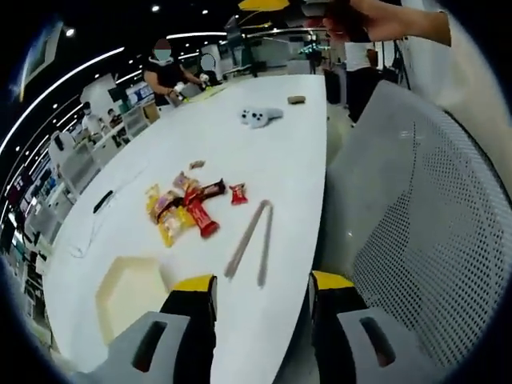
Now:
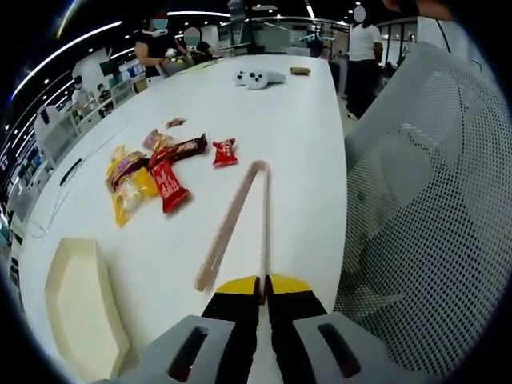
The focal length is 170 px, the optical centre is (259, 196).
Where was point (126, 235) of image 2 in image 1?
[174, 253]
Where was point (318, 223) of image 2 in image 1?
[298, 239]
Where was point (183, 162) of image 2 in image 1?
[209, 200]
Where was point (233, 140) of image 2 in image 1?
[243, 185]
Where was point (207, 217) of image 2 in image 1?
[230, 239]
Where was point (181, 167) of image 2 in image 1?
[208, 205]
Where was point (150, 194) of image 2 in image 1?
[188, 224]
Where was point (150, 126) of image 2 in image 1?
[174, 165]
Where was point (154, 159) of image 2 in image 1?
[187, 199]
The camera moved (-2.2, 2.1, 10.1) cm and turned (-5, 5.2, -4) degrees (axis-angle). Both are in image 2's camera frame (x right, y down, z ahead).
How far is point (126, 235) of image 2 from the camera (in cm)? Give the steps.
In image 1: (174, 253)
Lens distortion: too large to triangulate
Depth ≈ 14.7 cm
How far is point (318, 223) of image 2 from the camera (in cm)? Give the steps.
In image 1: (298, 239)
Lens distortion: small
Without the rotation = (298, 239) rotated by (5, -5.2, 4) degrees = (279, 225)
Shift in x = 279 - 318 = -39 px
Pixels from centre = 279 - 259 = 20 px
Depth = (focal length · move right - pixels from centre · move ahead) / shift = (170 · (-2.2) - 20 · 10.1) / (-39) = (-374 - 202) / (-39) = -576 / (-39) = 14.8 cm
